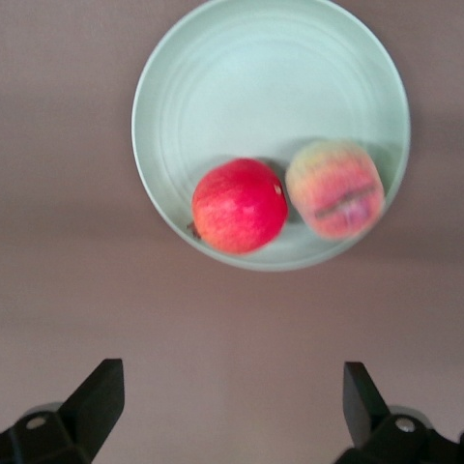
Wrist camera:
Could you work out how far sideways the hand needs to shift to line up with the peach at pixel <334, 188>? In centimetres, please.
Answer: Looks like 7 centimetres to the right.
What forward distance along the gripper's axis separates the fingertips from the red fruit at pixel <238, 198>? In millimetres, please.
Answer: Around 131 millimetres to go.
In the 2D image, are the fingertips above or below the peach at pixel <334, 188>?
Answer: In the 2D image, the fingertips are below the peach at pixel <334, 188>.
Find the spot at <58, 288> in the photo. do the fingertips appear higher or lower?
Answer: The fingertips are lower in the photo.
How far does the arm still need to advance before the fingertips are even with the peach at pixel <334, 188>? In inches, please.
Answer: Approx. 5 inches.
